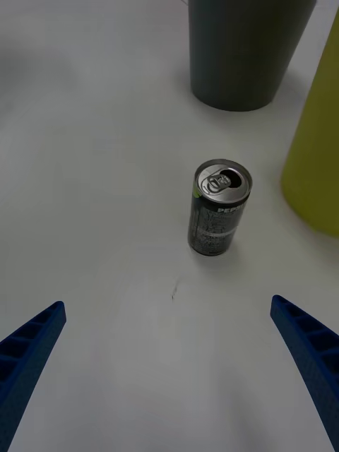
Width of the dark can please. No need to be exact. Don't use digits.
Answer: Two inches.
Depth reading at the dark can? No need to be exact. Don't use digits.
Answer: Nine inches.
